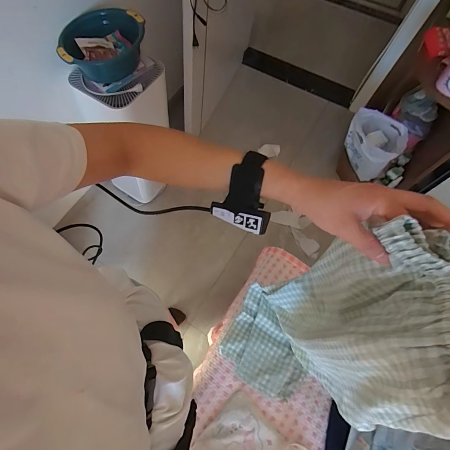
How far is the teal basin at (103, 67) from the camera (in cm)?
99.1
